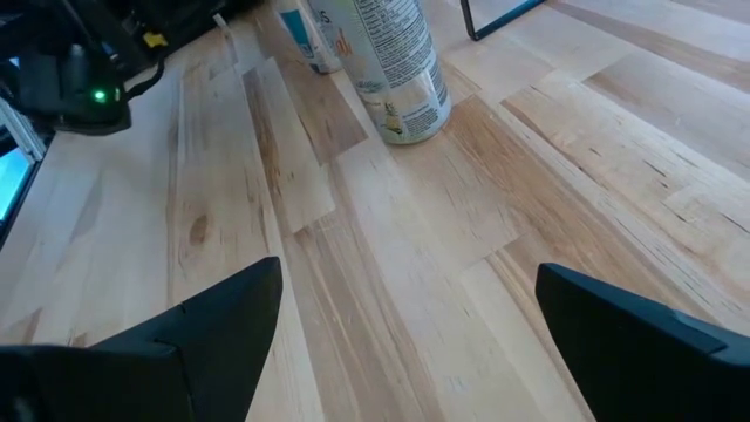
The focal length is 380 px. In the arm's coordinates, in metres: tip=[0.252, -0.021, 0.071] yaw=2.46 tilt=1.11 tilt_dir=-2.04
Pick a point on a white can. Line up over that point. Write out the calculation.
White can: pixel (393, 59)
Going straight down, the gripper lands at: (476, 366)
Offset right in the picture ~ -0.010 m
Offset up in the picture ~ 0.149 m
Picture right, in the arm's axes = (cos(yaw), sin(yaw)) = (cos(2.46), sin(2.46)) = (-0.777, 0.630)
Picture up, in the arm's axes = (-sin(yaw), cos(yaw)) = (-0.630, -0.777)
Move = offset right * picture right + offset up * picture up = -0.010 * (-0.777, 0.630) + 0.149 * (-0.630, -0.777) = (-0.086, -0.122) m
New position = tip + move = (0.252, -0.021) + (-0.086, -0.122) = (0.166, -0.143) m
Distance to move = sqrt((-0.086)**2 + (-0.122)**2) = 0.149 m
Lined up before moving (within 0.02 m)? 0.149 >= 0.02, so no
